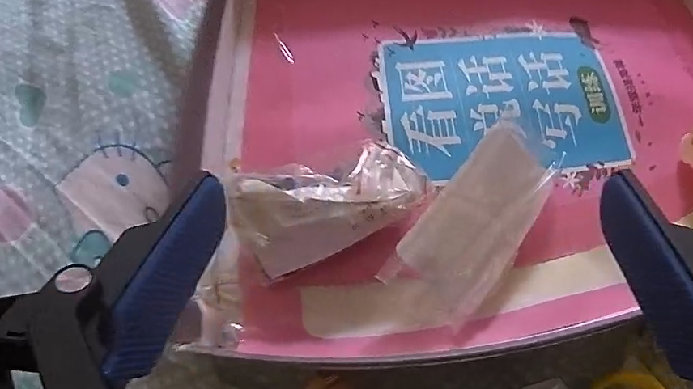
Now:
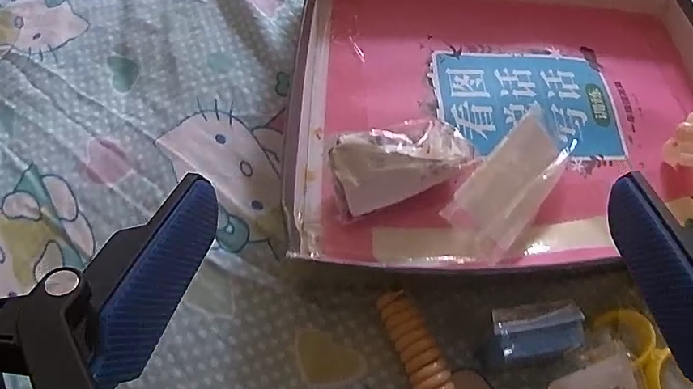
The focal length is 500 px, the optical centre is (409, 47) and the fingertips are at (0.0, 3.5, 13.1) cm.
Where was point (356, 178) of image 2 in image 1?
[264, 235]
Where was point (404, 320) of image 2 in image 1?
out of view
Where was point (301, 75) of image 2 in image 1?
[204, 94]
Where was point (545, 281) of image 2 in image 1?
[520, 357]
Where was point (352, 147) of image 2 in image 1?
[254, 196]
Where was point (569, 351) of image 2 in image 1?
out of view
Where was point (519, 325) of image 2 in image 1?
out of view
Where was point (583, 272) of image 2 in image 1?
[575, 337]
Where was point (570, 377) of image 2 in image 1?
out of view
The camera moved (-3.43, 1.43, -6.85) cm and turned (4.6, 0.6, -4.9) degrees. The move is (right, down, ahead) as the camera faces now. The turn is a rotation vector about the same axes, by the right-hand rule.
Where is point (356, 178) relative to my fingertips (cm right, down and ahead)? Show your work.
In image 1: (264, 235)
Lens distortion: too large to triangulate
Depth ≈ 22.7 cm
Right of the camera ≈ -2.5 cm
Down from the camera ≈ 6.1 cm
Offset = (right, down, depth) - fingertips = (-2.5, 6.1, 22.7) - (0.0, 3.5, 13.1) = (-2.5, 2.6, 9.6) cm
Would the fingertips close on that exact spot? no
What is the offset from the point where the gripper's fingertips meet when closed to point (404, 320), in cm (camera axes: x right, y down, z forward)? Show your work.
In image 1: out of view, so can't triangulate
Depth ≈ 19.3 cm
Right of the camera ≈ -0.2 cm
Down from the camera ≈ 11.8 cm
Offset = (right, down, depth) - fingertips = (-0.2, 11.8, 19.3) - (0.0, 3.5, 13.1) = (-0.2, 8.3, 6.2) cm
Would the fingertips close on that exact spot? no
